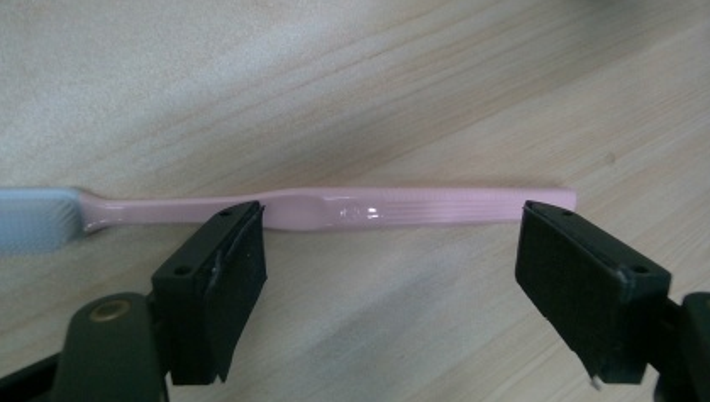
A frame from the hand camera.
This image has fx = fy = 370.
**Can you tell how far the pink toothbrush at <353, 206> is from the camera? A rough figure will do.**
about 115 mm

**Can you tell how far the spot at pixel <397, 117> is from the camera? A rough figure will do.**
about 117 mm

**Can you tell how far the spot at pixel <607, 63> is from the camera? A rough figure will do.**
about 149 mm

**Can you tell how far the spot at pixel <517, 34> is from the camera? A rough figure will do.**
about 130 mm

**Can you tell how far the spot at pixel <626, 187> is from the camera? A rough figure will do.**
about 164 mm

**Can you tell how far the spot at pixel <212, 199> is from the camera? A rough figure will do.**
about 99 mm

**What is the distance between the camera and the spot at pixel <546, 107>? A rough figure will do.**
about 140 mm

